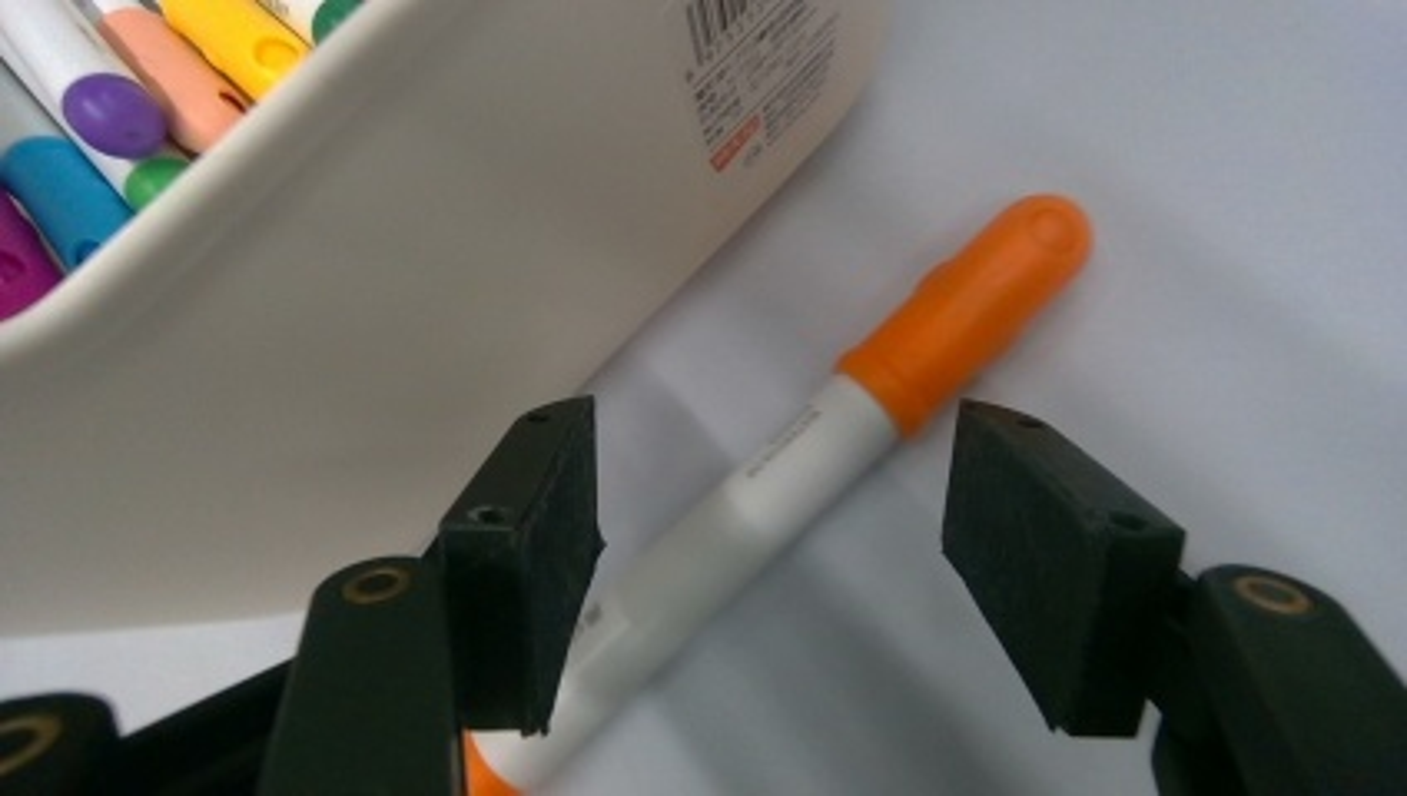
Can u tell how long the orange cap at (973,303) is
Report lengths in m. Leave out the unit.
0.047

Edge to edge, how wide is the orange cap at (973,303) (m)? Leave out the unit.
0.017

the depth at the orange cap at (973,303) (m)? Leave out the unit.
0.116

